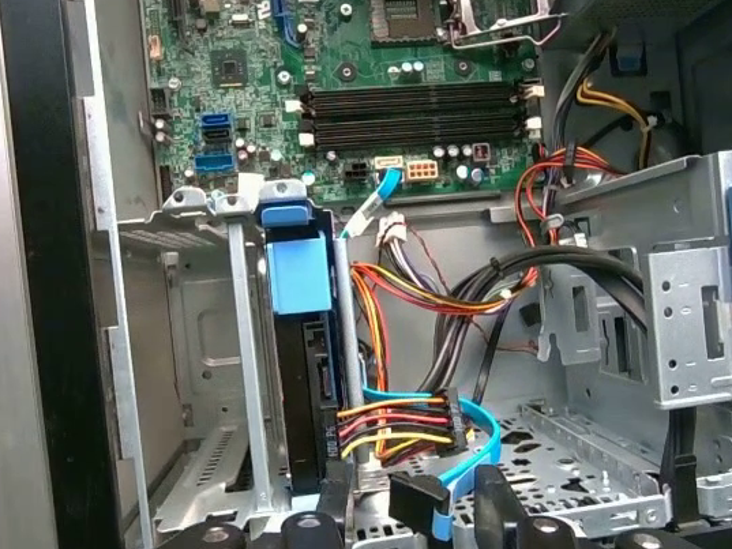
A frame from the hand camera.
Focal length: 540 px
In this image, the depth of pixel 248,525 is roughly 196 mm.
The range from the camera to the disk located at 304,399 is 202 mm.
Straight-line distance, pixel 173,205 to the disk located at 304,399: 85 mm.
